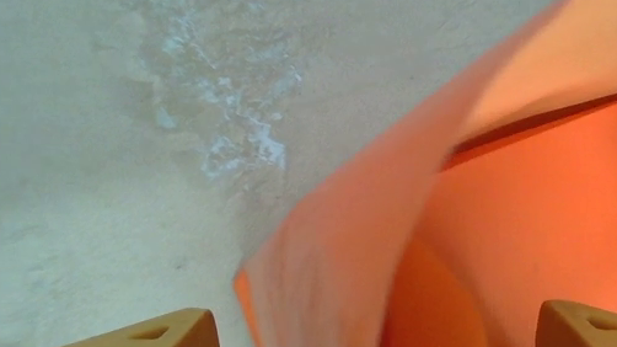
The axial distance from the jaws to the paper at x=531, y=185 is 3.5 cm.
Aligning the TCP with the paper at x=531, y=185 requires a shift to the right.
